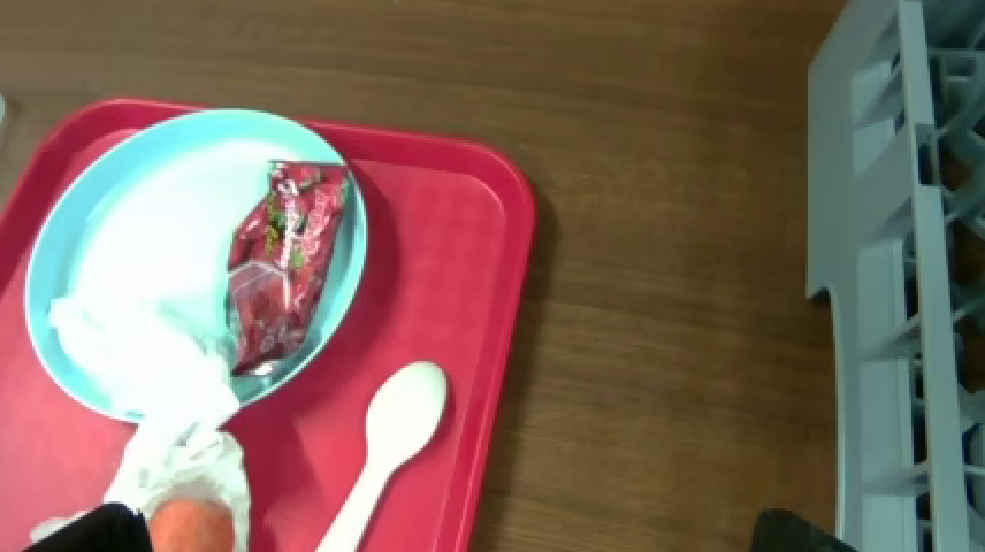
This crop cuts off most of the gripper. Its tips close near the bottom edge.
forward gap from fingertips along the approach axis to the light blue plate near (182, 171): 34 cm
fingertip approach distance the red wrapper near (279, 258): 28 cm
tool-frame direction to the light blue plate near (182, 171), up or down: Down
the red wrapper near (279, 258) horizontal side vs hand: Left
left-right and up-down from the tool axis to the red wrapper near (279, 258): 9 cm left and 8 cm down
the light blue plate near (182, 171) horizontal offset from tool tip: 15 cm left
